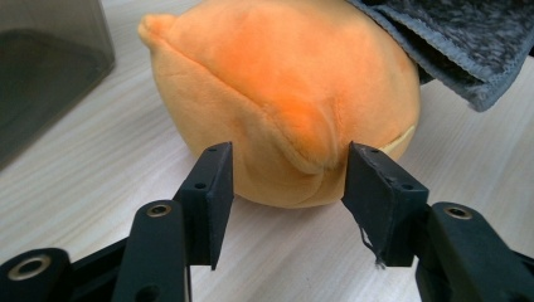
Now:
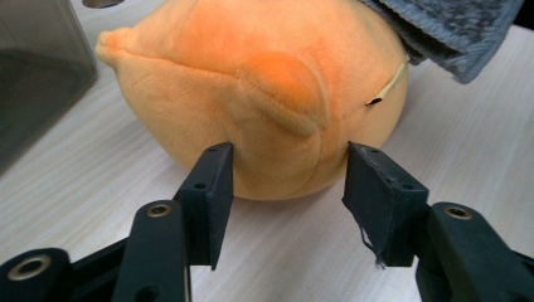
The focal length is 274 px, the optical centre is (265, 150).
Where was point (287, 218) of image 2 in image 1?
[292, 214]
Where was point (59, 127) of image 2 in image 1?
[77, 111]
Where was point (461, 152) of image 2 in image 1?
[455, 166]
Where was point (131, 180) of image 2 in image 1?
[146, 167]
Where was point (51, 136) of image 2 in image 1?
[69, 119]
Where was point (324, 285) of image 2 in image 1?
[322, 277]
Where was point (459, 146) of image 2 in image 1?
[453, 160]
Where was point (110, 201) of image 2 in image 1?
[126, 186]
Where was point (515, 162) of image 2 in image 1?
[503, 179]
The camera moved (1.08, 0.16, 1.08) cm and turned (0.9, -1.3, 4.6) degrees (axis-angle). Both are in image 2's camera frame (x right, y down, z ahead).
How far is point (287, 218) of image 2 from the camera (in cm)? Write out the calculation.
Match in image 1: (292, 214)
Lens distortion: small
Corrected for the turn = (292, 214) rotated by (-0.9, 1.3, -4.6) degrees = (304, 216)
Disparity in x = 304 - 287 = 17 px
Pixels from centre = 304 - 265 = 39 px
Depth = (focal length · move right - pixels from centre · move ahead) / disparity = (274 · 1.08 - 39 · 1.08) / 17 = (295.92 - 42.12) / 17 = 253.8 / 17 = 14.9 cm
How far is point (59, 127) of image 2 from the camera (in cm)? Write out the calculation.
Match in image 1: (77, 111)
Lens distortion: small
Corrected for the turn = (77, 111) rotated by (-0.9, 1.3, -4.6) degrees = (84, 131)
Disparity in x = 84 - 59 = 25 px
Pixels from centre = 84 - 265 = -181 px
Depth = (focal length · move right - pixels from centre · move ahead) / disparity = (274 · 1.08 - (-181) · 1.08) / 25 = (295.92 - (-195.48)) / 25 = 491.4 / 25 = 19.7 cm
